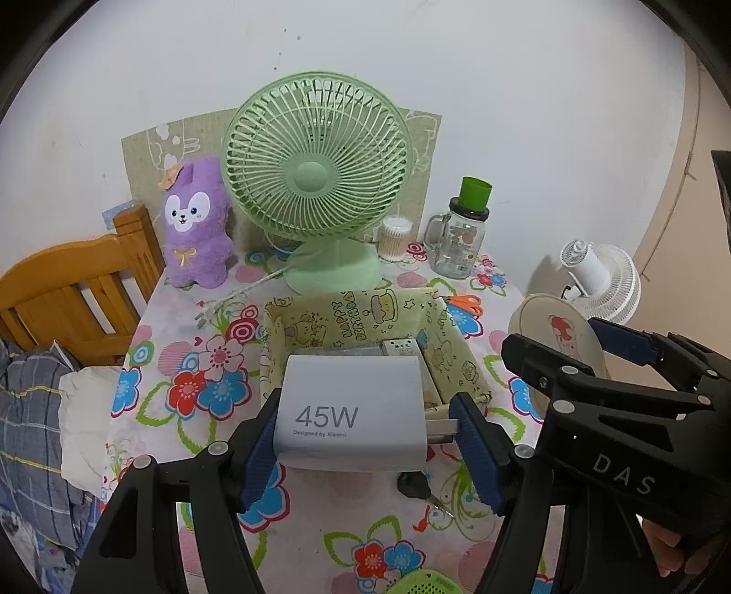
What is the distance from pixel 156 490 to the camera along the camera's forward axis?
5.3 centimetres

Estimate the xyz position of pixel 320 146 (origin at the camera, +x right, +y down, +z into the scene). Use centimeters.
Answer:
(-4.7, -16.9, 23.4)

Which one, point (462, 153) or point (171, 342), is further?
point (462, 153)

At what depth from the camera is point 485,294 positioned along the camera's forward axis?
1.606 feet

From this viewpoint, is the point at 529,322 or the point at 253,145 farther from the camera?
the point at 253,145

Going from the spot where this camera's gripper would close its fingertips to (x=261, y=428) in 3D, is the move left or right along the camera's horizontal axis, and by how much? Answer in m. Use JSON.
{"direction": "left", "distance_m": 0.037}

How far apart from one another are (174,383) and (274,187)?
10.82 inches

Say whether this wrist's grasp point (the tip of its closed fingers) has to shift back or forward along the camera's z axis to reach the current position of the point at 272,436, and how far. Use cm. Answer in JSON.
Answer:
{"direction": "back", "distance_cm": 3.9}

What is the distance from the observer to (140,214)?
36.1 cm

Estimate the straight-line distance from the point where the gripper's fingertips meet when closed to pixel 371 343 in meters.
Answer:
0.225

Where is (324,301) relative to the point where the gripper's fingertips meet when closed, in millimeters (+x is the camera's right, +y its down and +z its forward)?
(-47, -54, 167)

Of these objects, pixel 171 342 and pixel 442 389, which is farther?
pixel 171 342

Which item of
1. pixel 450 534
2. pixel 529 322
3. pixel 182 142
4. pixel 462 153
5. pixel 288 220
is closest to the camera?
pixel 529 322

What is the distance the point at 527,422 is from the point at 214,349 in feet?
1.418

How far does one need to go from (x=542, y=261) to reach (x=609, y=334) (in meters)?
0.762

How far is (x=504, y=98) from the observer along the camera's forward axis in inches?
15.05

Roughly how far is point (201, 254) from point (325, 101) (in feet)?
1.019

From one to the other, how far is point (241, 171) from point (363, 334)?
242 millimetres

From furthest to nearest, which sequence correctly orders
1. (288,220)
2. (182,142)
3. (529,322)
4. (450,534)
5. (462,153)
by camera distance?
1. (462,153)
2. (182,142)
3. (288,220)
4. (450,534)
5. (529,322)

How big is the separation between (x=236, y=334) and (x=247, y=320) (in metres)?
0.031

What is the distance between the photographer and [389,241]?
19.78 inches

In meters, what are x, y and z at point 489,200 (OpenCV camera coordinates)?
(0.280, -0.275, 0.566)

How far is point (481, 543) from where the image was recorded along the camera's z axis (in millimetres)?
204

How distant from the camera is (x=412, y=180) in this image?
0.502m

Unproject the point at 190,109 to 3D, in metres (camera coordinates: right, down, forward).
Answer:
(-0.295, -0.348, 0.293)

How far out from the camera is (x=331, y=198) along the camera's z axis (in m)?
0.279

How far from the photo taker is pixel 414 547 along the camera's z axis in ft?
0.671
